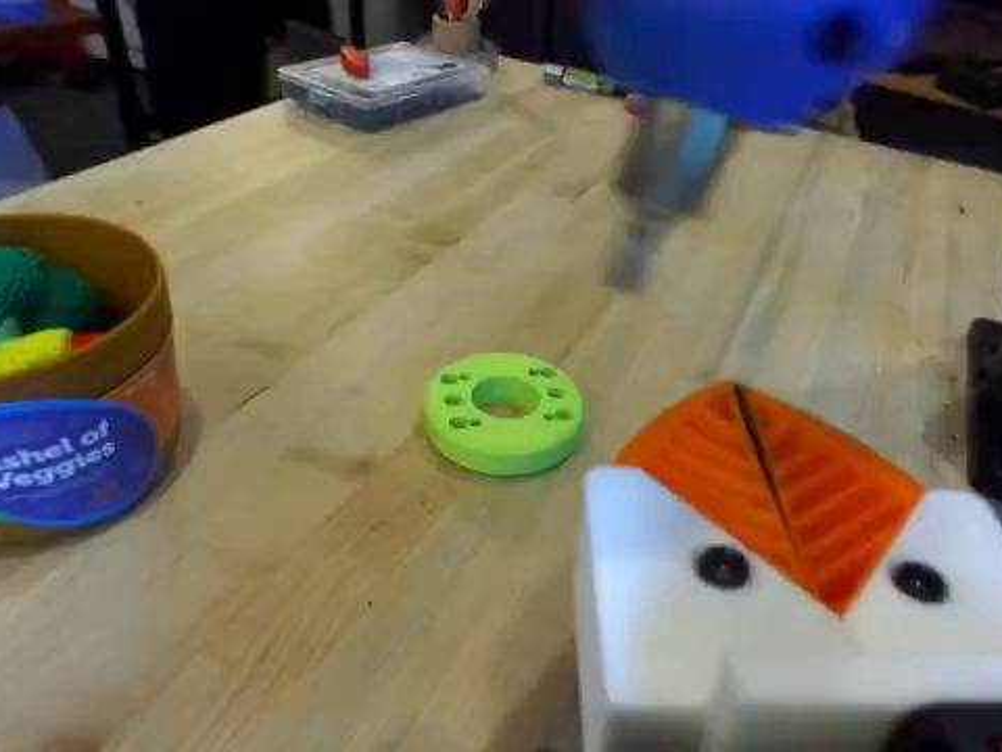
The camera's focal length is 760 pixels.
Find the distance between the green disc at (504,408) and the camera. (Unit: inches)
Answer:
17.1
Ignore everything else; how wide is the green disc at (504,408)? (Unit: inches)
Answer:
3.3
